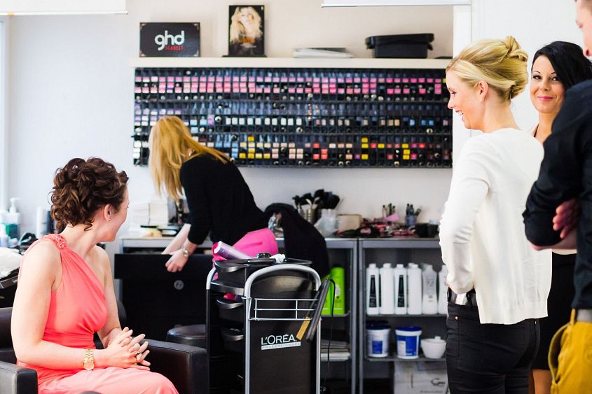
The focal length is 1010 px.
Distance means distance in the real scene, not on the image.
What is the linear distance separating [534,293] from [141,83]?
4732 millimetres

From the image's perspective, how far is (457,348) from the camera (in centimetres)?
280

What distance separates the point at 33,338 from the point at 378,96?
4.26 m

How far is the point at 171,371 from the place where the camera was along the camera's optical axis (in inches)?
139

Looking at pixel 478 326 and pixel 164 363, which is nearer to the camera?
pixel 478 326

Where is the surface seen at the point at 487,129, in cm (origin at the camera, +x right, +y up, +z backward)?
(55, 19, -288)

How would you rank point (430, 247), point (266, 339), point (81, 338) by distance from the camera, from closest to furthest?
point (81, 338) → point (266, 339) → point (430, 247)

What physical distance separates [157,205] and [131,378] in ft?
12.4

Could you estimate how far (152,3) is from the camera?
721 cm

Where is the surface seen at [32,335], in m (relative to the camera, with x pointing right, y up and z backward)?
(-0.82, -0.43, -3.12)

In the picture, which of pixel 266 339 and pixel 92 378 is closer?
pixel 92 378

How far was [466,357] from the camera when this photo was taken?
9.10 ft

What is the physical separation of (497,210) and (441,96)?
4.38m

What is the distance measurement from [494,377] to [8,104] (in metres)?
5.22

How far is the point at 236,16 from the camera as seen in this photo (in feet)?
23.5

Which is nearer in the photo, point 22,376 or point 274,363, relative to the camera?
point 22,376

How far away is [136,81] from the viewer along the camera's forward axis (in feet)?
23.2

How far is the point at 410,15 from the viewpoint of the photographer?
23.7ft

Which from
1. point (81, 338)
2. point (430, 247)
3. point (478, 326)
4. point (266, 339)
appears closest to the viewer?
point (478, 326)

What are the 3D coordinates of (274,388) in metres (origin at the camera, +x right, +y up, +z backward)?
(-0.08, -0.76, -3.99)

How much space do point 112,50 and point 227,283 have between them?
3.52 meters

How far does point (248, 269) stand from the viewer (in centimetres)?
408

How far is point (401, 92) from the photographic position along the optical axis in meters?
6.99
